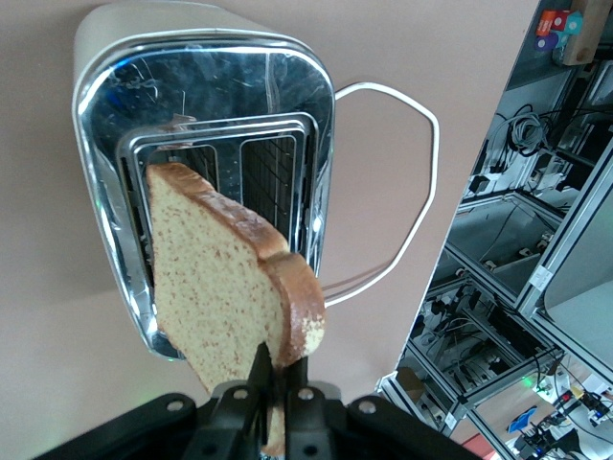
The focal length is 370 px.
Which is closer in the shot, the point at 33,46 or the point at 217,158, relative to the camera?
the point at 217,158

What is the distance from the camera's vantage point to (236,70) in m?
0.194

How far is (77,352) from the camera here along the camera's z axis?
46.7 cm

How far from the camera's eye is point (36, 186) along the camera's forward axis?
343 mm

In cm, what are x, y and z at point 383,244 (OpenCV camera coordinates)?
(12.9, 2.3, 64.0)

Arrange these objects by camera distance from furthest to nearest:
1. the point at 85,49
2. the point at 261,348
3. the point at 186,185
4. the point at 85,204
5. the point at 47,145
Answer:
the point at 85,204 > the point at 47,145 > the point at 85,49 > the point at 186,185 > the point at 261,348

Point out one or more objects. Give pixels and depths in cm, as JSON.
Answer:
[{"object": "bread", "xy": [225, 292], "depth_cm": 16.6}]

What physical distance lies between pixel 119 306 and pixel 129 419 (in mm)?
403

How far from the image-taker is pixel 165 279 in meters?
0.217

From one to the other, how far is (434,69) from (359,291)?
0.384 meters

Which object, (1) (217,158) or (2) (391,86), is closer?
(1) (217,158)

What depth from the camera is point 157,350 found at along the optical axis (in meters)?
0.285

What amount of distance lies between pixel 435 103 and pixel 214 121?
405 mm

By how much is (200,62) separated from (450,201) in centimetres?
56.8

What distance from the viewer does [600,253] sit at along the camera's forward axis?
123.2cm

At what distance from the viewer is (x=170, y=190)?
18.7 centimetres

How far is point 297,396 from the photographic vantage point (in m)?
0.116

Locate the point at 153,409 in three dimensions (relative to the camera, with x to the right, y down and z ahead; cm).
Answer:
(-4.5, 5.2, 10.7)
